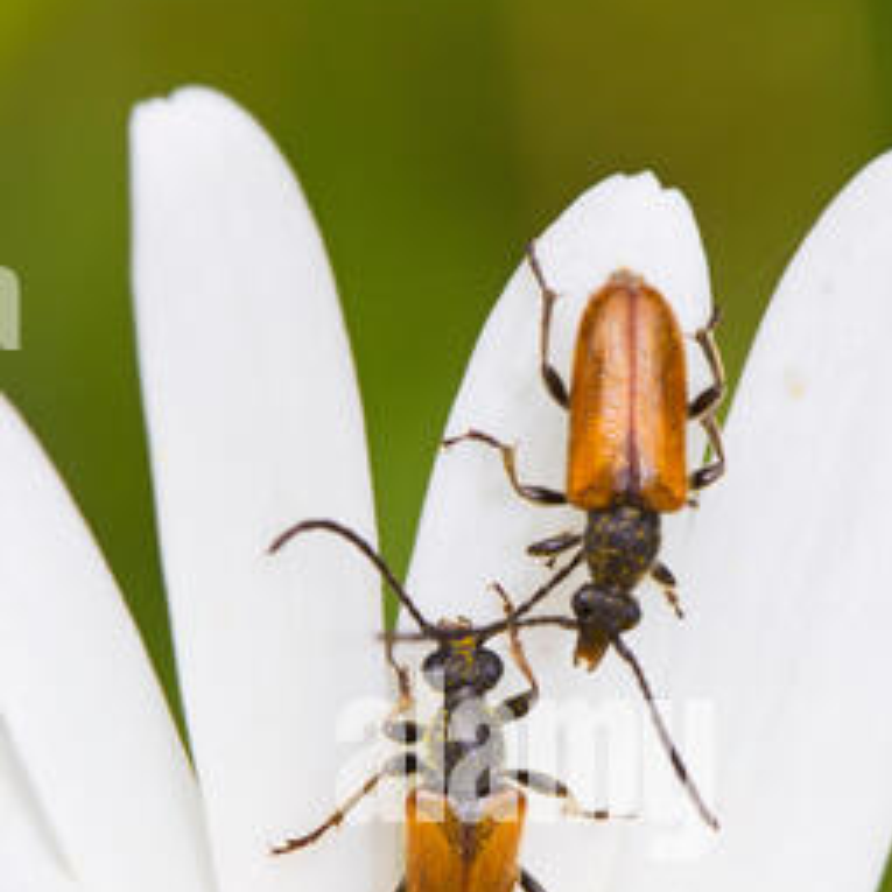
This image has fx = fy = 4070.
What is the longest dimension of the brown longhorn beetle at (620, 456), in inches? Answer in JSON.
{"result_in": 0.4}
